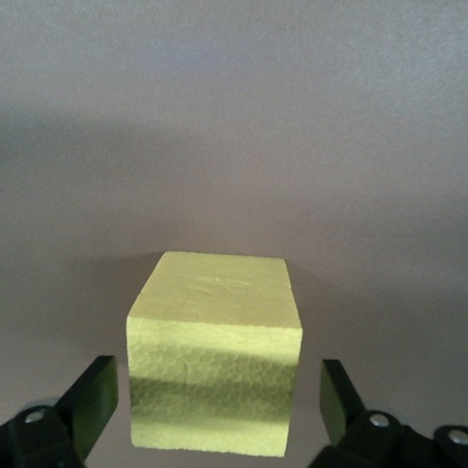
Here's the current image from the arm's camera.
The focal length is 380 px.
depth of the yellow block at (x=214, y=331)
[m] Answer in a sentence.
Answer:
The distance from the camera to the yellow block at (x=214, y=331) comes out to 0.120 metres.
